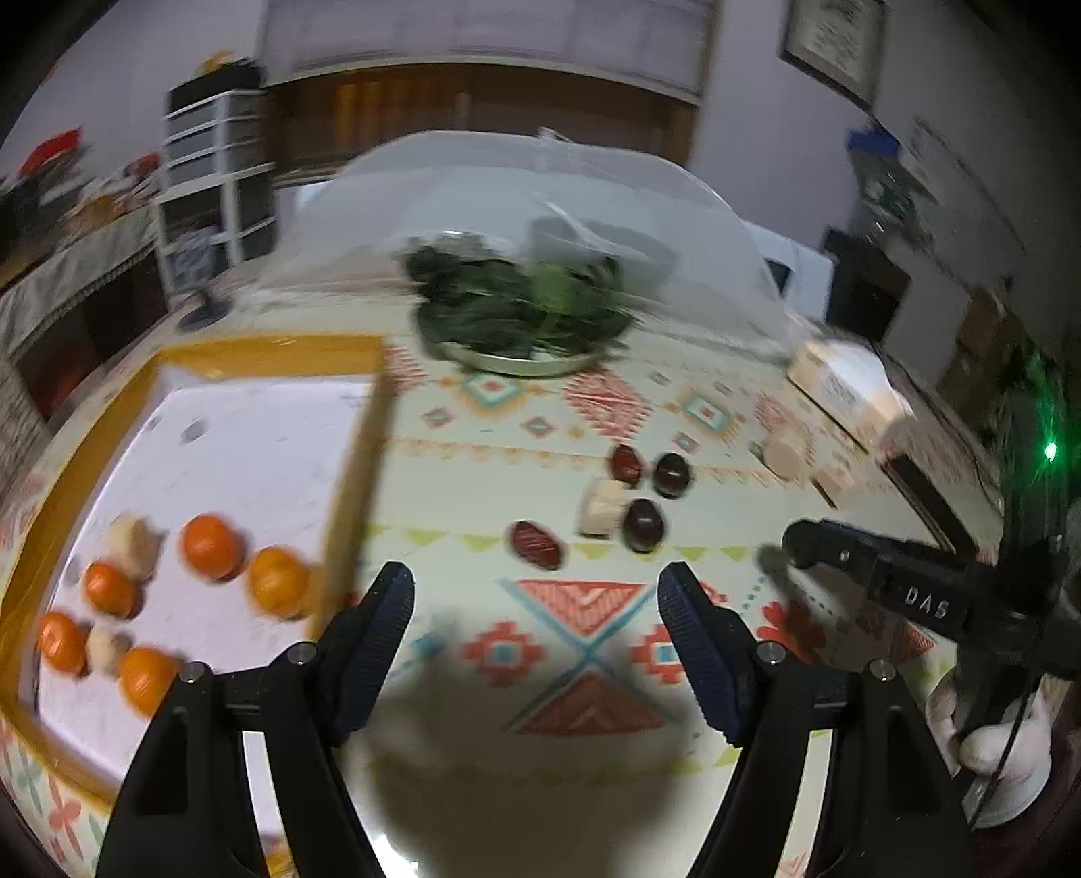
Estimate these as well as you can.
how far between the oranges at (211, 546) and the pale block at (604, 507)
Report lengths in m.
Around 0.204 m, point to point.
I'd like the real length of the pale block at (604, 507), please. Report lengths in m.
It's about 0.034 m long.
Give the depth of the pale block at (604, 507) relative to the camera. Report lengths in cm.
It's roughly 21.3 cm from the lens.
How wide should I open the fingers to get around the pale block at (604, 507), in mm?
Close to 23 mm.
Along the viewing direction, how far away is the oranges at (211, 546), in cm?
Roughly 15.4 cm from the viewpoint.
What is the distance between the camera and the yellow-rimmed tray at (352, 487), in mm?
Depth: 190 mm.
